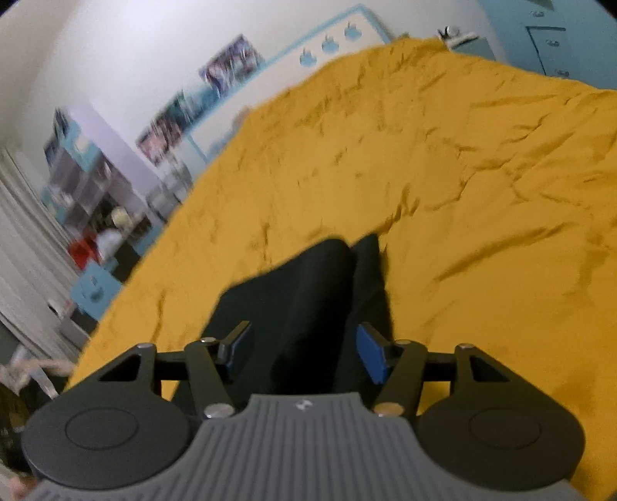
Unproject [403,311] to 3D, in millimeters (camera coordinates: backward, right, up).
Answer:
(-218, 75, -41)

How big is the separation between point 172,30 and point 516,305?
2.428 m

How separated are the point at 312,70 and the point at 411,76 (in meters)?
1.067

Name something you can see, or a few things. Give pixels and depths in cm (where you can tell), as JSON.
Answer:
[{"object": "pants", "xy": [308, 292]}, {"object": "bedspread", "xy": [481, 173], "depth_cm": 27.8}]

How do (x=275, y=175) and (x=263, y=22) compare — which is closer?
(x=275, y=175)

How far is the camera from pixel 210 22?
1.434m

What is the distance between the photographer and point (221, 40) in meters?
1.530

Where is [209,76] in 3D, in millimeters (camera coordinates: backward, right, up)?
(-1704, -714, 1323)

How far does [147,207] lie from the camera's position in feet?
6.357

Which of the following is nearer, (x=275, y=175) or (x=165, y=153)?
(x=275, y=175)

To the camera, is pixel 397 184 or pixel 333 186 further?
pixel 333 186

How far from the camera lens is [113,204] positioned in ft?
7.824

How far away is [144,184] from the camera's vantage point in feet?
6.893

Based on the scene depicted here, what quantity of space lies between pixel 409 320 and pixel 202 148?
224.0 centimetres

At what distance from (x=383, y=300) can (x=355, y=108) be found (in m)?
0.850

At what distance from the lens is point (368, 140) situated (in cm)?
56.4

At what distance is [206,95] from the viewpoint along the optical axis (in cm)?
179.5

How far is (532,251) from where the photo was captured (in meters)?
0.160
